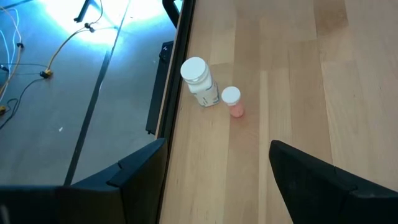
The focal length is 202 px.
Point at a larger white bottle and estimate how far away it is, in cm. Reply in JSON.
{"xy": [199, 81], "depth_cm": 29.0}
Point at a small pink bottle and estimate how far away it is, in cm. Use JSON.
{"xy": [232, 101], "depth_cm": 27.7}
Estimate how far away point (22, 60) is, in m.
2.343
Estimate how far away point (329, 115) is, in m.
0.286
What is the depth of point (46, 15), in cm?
259.5
